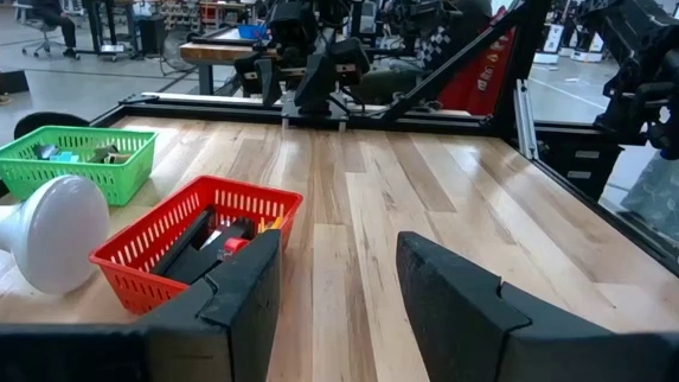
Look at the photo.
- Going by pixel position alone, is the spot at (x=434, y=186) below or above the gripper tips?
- The spot at (x=434, y=186) appears above the gripper tips in the picture.
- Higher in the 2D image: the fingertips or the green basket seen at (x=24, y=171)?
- In the 2D image, the green basket seen at (x=24, y=171) appears higher than the fingertips.
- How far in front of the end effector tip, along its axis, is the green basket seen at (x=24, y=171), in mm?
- Estimated 302 mm.
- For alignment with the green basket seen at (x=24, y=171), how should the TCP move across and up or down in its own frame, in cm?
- Move the gripper 32.4 cm to the left and 7.0 cm down.
